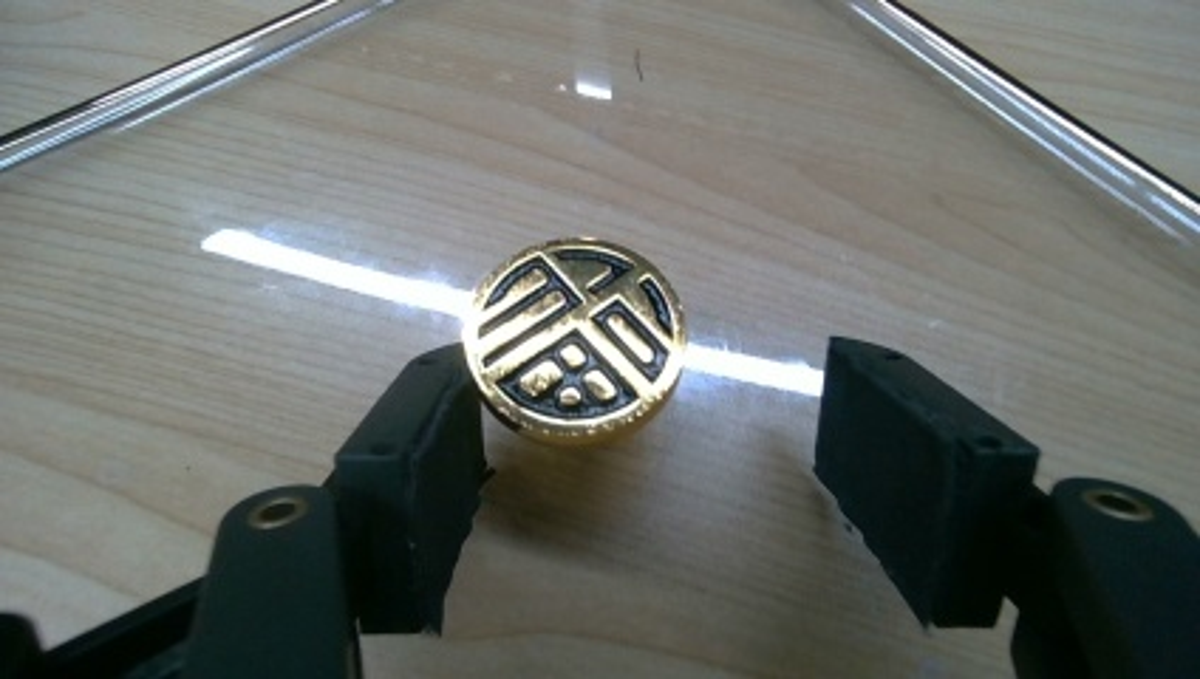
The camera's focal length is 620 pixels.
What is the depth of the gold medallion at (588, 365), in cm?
10.0
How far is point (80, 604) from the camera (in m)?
0.100
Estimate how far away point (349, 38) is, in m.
0.160
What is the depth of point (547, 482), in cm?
11.0
